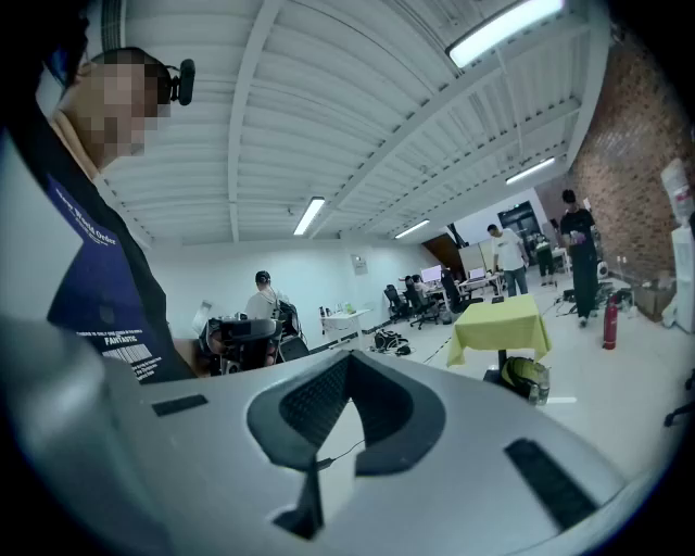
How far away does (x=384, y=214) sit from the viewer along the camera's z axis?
3.903 meters

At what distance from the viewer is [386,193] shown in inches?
123.13

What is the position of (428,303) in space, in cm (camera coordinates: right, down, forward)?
(174.7, 65.1, 341.1)

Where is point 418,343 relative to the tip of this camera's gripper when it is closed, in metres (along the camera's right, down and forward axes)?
(1.229, 1.179, 2.552)

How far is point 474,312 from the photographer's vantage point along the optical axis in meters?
1.212

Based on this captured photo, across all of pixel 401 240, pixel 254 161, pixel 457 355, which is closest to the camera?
pixel 457 355

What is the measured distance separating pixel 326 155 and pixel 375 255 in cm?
339.8

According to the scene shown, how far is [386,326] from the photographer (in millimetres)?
4478

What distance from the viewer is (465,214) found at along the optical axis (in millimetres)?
4183

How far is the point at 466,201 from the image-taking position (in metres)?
3.633

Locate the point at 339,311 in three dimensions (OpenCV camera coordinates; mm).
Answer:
(-248, 900, 3934)

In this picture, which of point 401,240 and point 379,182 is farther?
point 401,240

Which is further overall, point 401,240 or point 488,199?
point 401,240

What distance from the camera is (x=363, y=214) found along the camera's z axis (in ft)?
12.693

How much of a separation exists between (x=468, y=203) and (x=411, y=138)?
138.63 inches

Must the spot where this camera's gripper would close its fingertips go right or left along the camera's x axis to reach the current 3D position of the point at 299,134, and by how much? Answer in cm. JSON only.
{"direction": "left", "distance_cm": 54.6}

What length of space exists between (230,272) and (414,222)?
16.800 ft

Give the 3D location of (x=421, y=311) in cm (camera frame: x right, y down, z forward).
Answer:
(161.0, 82.4, 344.2)

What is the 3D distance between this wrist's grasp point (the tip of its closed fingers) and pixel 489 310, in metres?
1.567

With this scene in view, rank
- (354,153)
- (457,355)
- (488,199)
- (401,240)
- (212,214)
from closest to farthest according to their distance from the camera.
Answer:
1. (457,355)
2. (354,153)
3. (212,214)
4. (488,199)
5. (401,240)

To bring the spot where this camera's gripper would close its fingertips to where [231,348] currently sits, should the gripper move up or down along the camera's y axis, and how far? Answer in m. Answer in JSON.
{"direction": "down", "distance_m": 0.055}

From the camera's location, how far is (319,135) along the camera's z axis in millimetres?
1526

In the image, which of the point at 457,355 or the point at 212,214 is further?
the point at 212,214

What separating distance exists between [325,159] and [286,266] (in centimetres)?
239.4

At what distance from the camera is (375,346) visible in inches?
119.59

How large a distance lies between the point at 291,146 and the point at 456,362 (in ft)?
9.053

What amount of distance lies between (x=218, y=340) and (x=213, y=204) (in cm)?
293.4
